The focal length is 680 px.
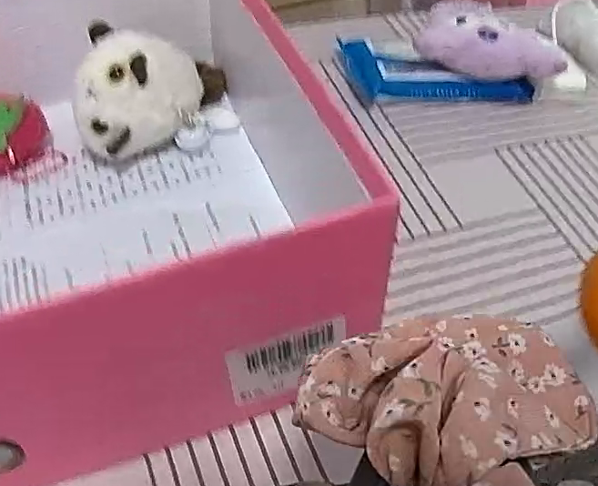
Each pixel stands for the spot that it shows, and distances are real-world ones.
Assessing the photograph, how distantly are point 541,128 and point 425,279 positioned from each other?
17.3cm

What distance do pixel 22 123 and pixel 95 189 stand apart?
0.067 meters

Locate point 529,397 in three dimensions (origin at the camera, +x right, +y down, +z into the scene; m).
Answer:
(0.047, 0.032, 0.133)

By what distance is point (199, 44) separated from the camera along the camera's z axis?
468 mm

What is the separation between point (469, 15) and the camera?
1.482 feet

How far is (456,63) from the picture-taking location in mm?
442

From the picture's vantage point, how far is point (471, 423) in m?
0.124

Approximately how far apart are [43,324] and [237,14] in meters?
0.239

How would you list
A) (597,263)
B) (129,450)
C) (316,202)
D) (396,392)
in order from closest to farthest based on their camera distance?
(396,392) → (597,263) → (129,450) → (316,202)

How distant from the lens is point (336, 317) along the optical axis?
0.261m

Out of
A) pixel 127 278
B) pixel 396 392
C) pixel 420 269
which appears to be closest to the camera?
pixel 396 392

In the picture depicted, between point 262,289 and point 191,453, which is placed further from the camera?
point 191,453

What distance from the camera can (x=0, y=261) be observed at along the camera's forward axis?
36.0 cm

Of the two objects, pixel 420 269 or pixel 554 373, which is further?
pixel 420 269

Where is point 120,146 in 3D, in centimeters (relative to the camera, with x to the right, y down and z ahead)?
(-10.6, -5.7, 38.9)

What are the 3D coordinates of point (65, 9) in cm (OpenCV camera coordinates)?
(-15.9, -15.3, 41.2)

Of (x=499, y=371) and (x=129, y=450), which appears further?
(x=129, y=450)

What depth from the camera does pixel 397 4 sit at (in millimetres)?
1245

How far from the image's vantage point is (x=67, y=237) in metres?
0.372

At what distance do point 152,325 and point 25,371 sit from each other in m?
0.048

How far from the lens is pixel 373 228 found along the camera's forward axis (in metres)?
0.234

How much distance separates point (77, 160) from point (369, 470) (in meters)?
0.345

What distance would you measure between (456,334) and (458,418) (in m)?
0.026
